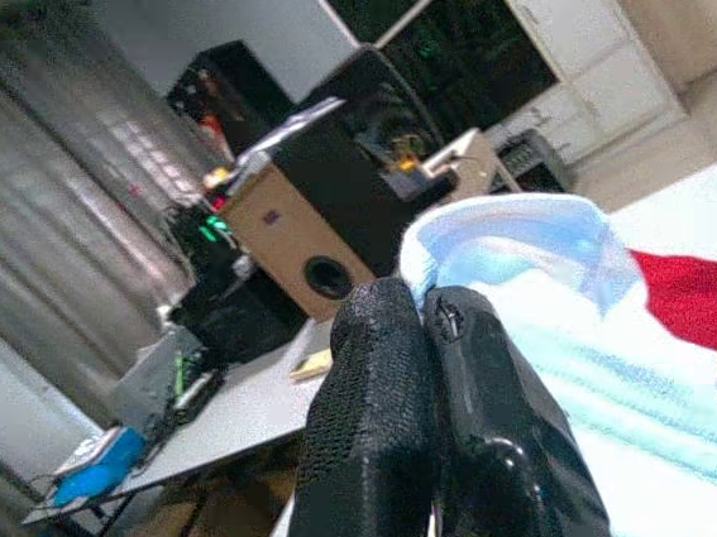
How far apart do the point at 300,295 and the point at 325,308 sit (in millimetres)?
61

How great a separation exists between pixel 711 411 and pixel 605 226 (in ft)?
0.175

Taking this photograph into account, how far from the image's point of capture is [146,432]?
1288 millimetres

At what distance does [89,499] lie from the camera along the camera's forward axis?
46.78 inches

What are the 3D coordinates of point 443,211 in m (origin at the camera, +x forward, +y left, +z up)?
(0.115, -0.019, 0.013)

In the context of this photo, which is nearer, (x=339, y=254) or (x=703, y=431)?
(x=703, y=431)

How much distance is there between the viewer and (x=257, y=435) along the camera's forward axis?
0.900 metres

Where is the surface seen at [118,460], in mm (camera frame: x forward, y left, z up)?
(1197, 553, -442)

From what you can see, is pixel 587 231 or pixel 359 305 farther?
pixel 587 231

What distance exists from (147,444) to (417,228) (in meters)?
1.316

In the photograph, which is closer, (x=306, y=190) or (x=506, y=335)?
(x=506, y=335)

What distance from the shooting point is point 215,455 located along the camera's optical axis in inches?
37.14

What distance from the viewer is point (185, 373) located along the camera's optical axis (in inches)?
53.25

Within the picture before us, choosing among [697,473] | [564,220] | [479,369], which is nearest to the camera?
[479,369]

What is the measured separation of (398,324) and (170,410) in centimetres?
132.9

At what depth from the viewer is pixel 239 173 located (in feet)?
3.371

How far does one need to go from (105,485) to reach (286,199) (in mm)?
786

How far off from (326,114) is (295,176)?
0.572 ft

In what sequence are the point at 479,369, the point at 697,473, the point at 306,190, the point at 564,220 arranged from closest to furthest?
1. the point at 479,369
2. the point at 697,473
3. the point at 564,220
4. the point at 306,190

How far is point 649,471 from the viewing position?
0.307 ft

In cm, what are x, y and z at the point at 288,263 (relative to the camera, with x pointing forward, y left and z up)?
(105.8, 14.4, 1.1)

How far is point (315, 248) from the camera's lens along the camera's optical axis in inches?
39.93

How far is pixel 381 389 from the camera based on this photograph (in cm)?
6.3
